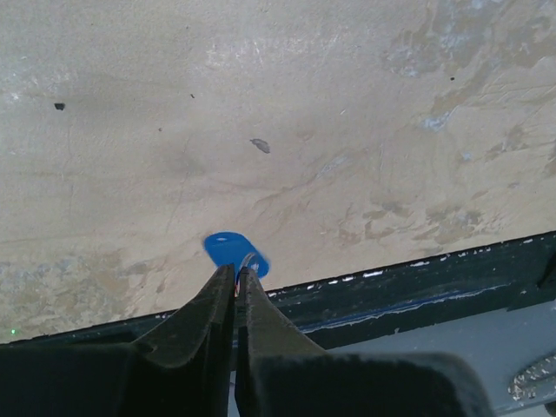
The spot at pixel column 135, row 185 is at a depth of 20.9 cm.
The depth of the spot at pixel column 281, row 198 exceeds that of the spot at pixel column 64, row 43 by 9.3 cm.
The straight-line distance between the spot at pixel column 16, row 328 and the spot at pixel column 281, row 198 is 21.6 cm.
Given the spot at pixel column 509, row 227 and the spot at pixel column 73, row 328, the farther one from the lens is the spot at pixel column 509, row 227.
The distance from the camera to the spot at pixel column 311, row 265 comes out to 30.3 cm.
